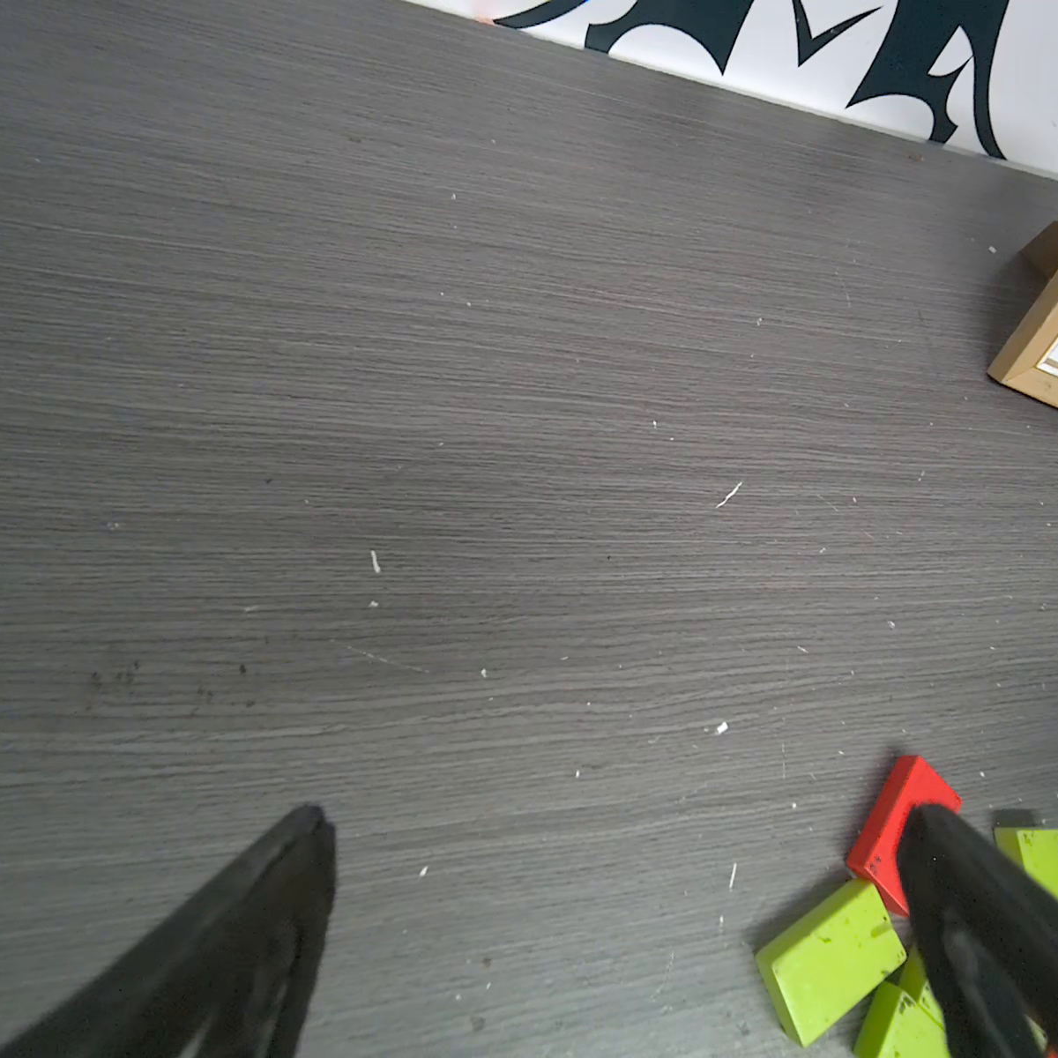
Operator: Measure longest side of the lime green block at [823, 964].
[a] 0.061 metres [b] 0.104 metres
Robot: [a] 0.061 metres
